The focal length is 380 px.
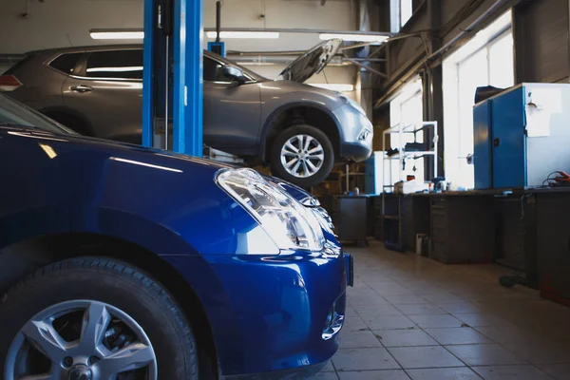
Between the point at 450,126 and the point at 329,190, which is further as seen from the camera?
the point at 329,190

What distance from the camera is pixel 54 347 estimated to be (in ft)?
3.36

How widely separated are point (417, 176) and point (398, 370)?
723cm

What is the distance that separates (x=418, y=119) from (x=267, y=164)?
620cm

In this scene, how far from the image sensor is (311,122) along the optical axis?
14.9ft

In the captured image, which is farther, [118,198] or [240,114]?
[240,114]

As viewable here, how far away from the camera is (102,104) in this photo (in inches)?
152

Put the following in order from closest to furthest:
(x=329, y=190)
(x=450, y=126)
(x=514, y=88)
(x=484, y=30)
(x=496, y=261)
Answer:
(x=514, y=88), (x=496, y=261), (x=484, y=30), (x=450, y=126), (x=329, y=190)

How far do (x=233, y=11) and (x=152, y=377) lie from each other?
10103 mm

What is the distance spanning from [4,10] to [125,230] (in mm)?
11803

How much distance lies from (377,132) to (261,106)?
8.47m

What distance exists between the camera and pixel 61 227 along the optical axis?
107 cm

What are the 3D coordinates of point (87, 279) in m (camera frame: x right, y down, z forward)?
(-0.54, 0.25, 1.05)

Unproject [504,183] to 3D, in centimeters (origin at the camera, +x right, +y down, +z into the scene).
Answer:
(222, -6, 388)

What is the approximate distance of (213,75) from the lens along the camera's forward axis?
4105mm

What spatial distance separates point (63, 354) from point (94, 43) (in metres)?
10.7

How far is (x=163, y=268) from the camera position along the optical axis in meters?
1.16

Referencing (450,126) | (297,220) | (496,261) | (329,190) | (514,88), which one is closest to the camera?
(297,220)

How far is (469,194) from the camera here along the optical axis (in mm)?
4629

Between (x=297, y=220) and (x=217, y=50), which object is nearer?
(x=297, y=220)

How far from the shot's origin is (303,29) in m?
8.18

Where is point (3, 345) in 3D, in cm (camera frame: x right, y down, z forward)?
(-76, 42, 104)

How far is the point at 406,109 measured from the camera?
10.5m
